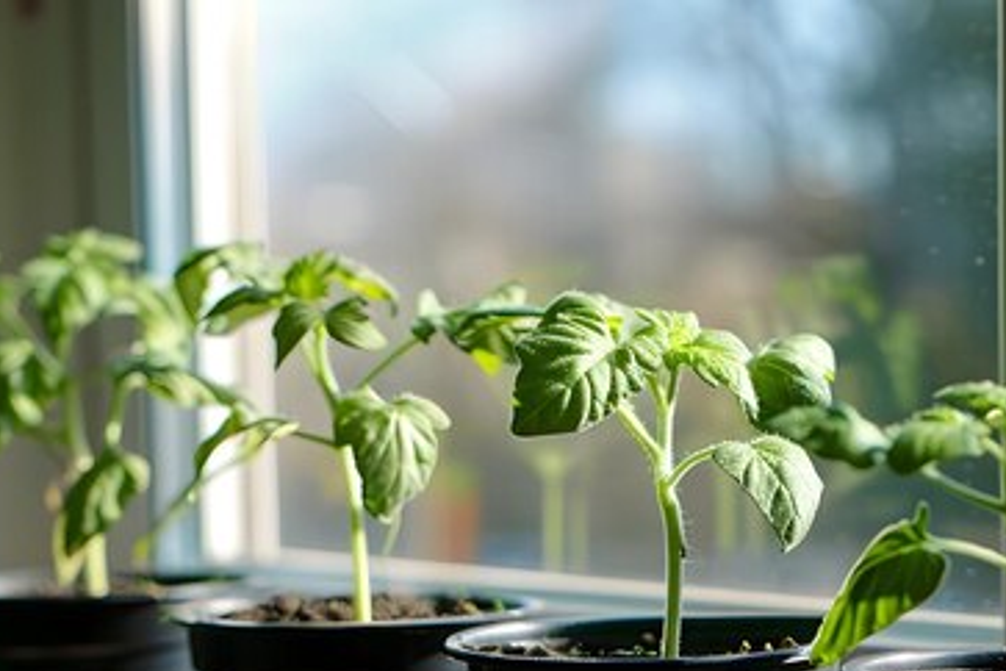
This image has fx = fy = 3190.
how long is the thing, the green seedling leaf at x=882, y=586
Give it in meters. Best guess, 0.045 m.
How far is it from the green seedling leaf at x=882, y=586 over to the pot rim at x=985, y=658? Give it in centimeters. Straight line: 6.4 cm.
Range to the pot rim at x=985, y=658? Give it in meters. I'd estimate 0.810 m.
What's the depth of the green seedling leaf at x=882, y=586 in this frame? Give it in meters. Estimated at 0.758 m.
